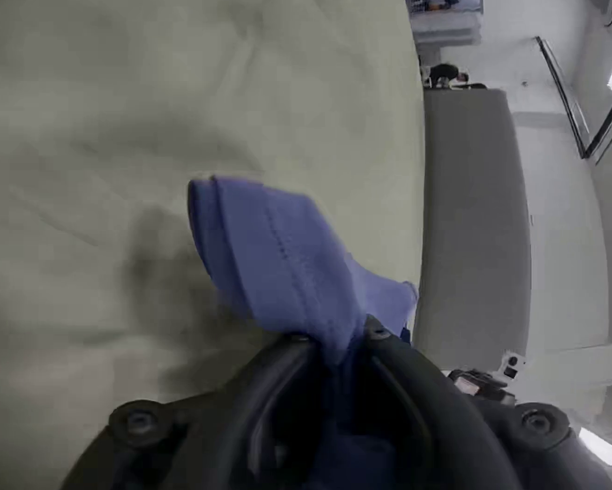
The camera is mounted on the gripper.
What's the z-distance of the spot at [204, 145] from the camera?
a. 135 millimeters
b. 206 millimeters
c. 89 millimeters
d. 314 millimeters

a

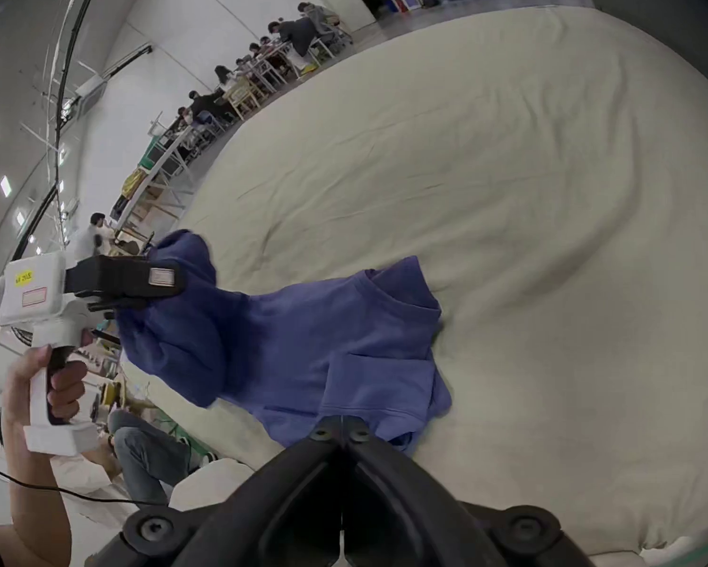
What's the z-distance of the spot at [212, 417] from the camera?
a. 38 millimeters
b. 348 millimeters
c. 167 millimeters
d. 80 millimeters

b

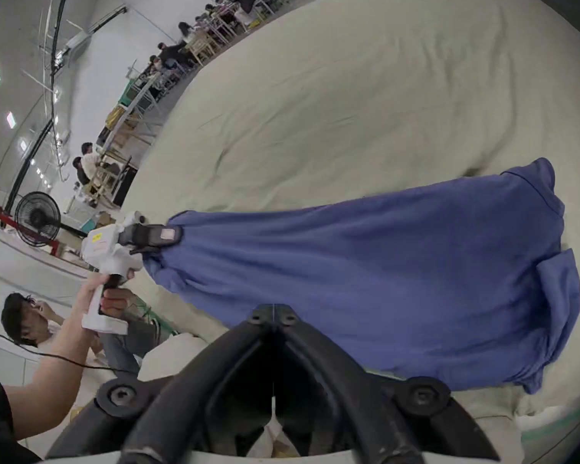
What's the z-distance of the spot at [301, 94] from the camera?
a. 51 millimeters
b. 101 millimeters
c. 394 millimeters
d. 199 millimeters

c

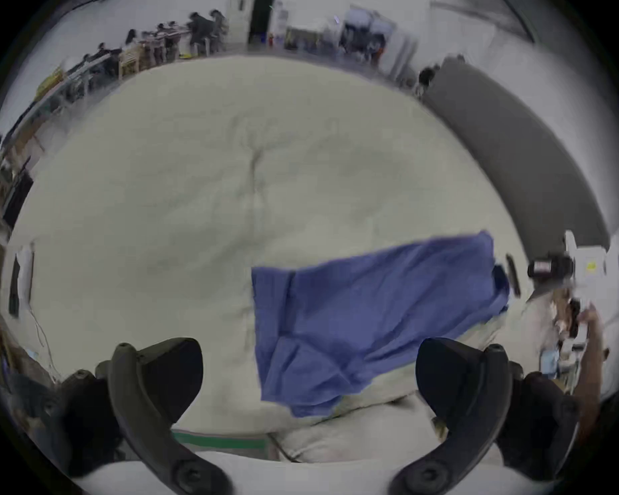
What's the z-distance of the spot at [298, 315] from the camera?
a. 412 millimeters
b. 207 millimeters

b

